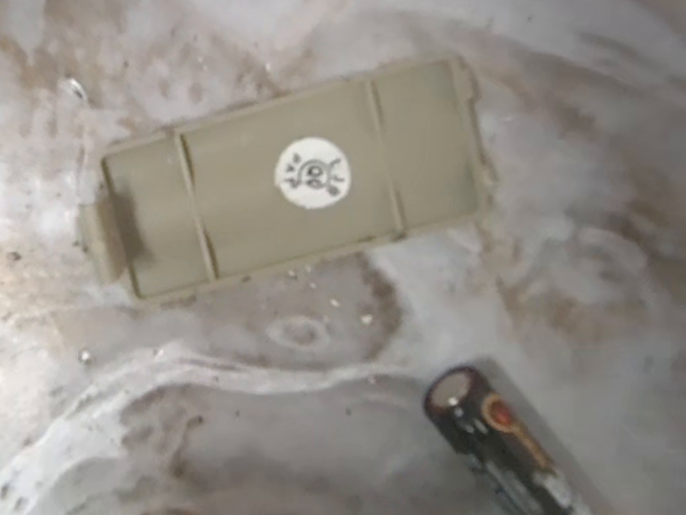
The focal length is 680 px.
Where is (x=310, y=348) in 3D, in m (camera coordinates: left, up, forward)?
(0.006, -0.013, 0.113)

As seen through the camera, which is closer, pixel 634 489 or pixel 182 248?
pixel 182 248

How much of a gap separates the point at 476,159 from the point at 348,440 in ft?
0.15

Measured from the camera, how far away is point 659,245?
119 mm

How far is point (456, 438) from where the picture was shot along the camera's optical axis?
4.37 inches

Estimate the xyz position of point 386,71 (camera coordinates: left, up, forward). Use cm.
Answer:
(-0.6, 2.6, 10.4)

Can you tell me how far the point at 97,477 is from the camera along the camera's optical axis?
111 mm

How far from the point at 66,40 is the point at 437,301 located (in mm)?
69

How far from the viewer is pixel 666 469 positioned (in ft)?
0.42

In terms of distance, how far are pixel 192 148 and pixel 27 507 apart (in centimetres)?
6.3

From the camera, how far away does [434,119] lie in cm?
10.6

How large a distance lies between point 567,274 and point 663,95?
0.092ft

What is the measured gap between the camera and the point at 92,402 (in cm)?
10.8

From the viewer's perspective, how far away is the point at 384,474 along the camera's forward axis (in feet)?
0.39

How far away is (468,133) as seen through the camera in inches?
4.23

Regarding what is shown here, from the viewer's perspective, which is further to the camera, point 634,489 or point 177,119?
point 634,489

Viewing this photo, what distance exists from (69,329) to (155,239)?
0.80 inches

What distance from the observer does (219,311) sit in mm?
109

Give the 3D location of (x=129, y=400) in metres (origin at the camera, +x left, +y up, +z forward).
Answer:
(0.035, -0.022, 0.109)
